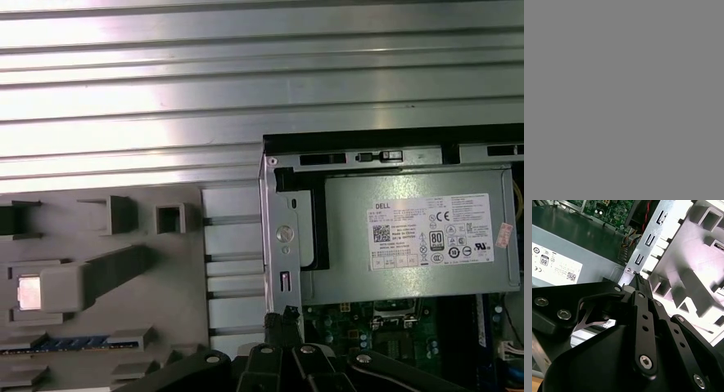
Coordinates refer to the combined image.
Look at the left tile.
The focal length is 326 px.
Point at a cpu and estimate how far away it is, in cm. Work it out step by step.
Position in the image: (29, 292)
Endpoints: (28, 275), (29, 310)
Apparent size = sqrt((29 - 28)**2 + (310 - 275)**2) = 35 px
Physical size ~ 3.5 cm
Depth = focal length * physical size / apparent size = 326 * 3.5 / 35 = 32.6 cm
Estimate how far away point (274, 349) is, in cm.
11.0
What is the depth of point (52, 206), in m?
0.346
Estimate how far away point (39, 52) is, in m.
0.356
